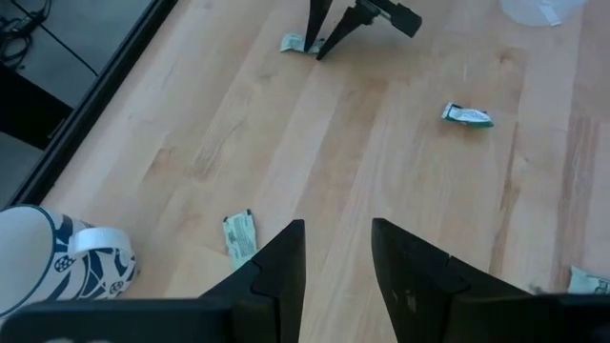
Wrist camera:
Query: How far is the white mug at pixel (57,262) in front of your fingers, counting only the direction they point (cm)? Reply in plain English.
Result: Measured along the approach axis, the fingertips are short of the white mug at pixel (57,262) by 9.5 cm.
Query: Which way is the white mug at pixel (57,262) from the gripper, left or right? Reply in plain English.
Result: Relative to the gripper, the white mug at pixel (57,262) is on the left.
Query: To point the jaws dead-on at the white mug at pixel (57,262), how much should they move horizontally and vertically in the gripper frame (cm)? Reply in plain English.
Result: The in-plane displacement from the gripper axis to the white mug at pixel (57,262) amounts to 19.7 cm to the left and 8.4 cm down.
